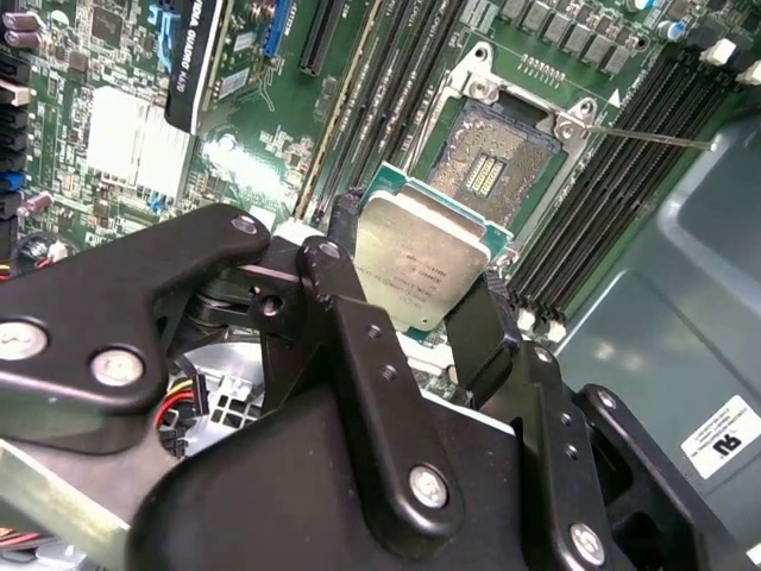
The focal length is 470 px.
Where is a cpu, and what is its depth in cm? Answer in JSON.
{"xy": [417, 252], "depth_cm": 14.7}
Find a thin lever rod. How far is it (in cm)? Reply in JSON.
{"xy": [647, 137], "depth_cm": 21.9}
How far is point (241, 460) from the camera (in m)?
0.06
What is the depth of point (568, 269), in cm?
25.7
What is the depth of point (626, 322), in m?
0.24
